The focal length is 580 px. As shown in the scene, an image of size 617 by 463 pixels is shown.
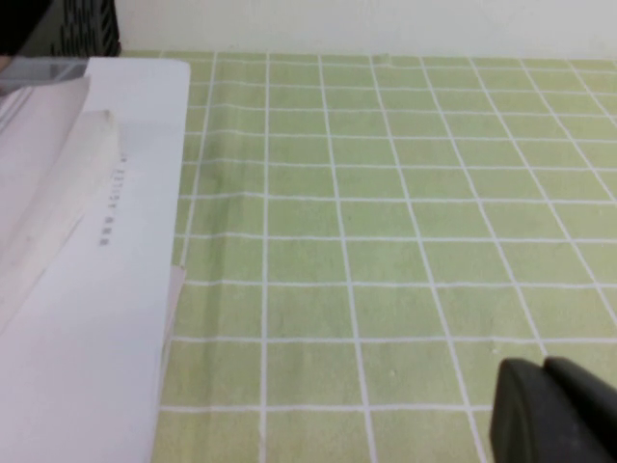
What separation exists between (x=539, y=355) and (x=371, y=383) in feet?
0.308

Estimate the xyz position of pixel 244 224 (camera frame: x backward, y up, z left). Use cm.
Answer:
(-36.9, 0.9, 3.6)

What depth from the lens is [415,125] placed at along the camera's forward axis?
472 millimetres

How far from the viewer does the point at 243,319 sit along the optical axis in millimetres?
311

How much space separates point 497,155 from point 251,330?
253 millimetres

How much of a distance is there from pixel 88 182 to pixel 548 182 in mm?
337

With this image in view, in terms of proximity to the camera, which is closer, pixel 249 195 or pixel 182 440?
pixel 182 440

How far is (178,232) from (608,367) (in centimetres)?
25.3

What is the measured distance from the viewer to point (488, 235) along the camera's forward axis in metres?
0.376

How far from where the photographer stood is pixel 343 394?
0.282 meters

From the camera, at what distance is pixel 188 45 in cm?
53.7

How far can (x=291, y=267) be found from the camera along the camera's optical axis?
343 millimetres

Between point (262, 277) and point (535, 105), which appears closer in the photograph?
point (262, 277)

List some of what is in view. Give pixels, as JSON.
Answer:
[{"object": "flat books", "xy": [88, 269]}]

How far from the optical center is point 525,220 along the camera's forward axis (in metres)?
0.391

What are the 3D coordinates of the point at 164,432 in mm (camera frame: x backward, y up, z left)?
(-261, -86, 61)

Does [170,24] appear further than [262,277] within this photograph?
Yes

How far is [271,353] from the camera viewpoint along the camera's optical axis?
0.296m
